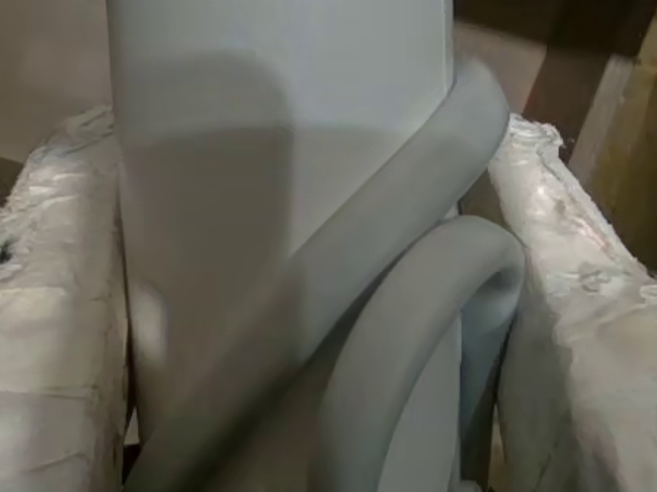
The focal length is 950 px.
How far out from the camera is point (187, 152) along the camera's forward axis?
0.099 m

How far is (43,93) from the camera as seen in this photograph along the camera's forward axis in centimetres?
68.9

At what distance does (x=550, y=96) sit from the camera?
700 mm

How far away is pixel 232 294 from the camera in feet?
0.329

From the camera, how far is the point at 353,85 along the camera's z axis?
9.6cm

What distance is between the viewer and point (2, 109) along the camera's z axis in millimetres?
689

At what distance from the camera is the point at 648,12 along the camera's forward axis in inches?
24.33

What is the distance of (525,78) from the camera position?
732 mm

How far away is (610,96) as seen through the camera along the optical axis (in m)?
0.631
